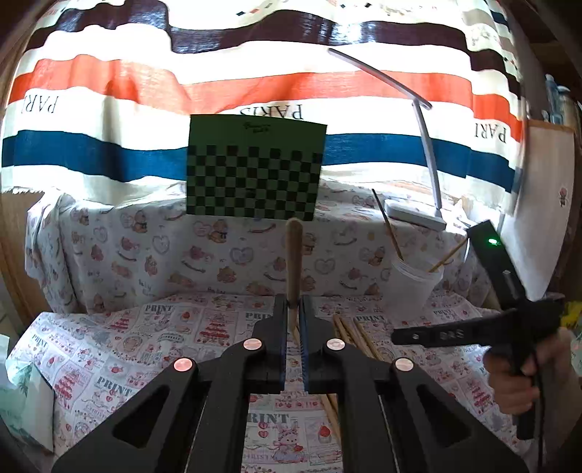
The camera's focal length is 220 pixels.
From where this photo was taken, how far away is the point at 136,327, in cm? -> Roughly 26.6 cm
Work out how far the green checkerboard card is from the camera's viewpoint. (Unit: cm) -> Roughly 26.1 cm
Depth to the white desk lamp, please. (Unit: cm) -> Roughly 37.0 cm
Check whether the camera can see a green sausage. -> No
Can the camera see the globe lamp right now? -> No
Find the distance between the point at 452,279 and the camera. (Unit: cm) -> Roughly 42.6 cm
